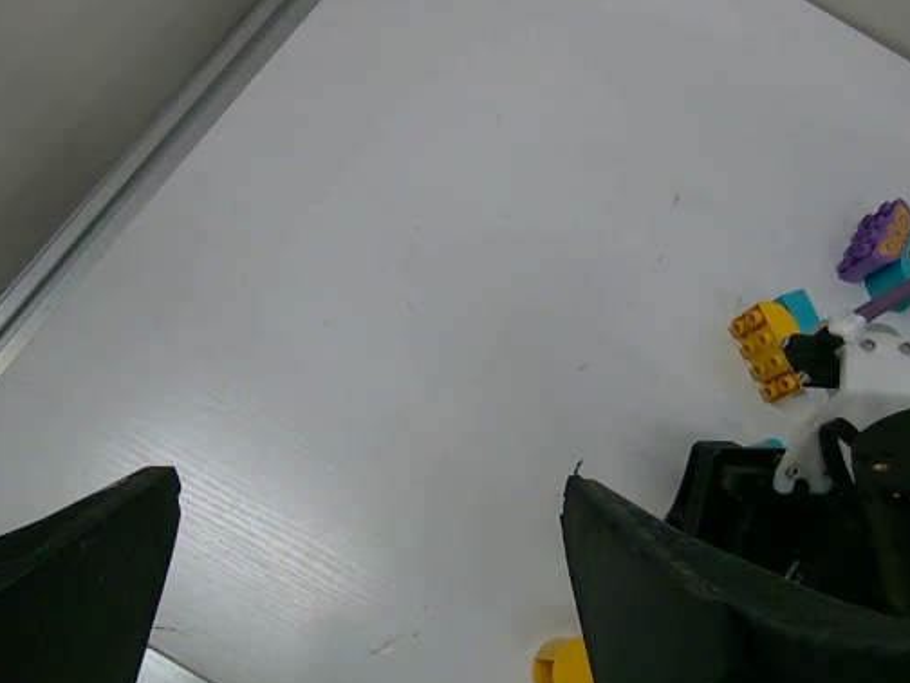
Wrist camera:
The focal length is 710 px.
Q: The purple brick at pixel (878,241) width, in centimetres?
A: Approximately 3.5 centimetres.
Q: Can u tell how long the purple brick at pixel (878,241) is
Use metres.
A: close to 0.066 metres
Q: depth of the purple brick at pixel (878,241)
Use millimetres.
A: I'd say 495 millimetres.
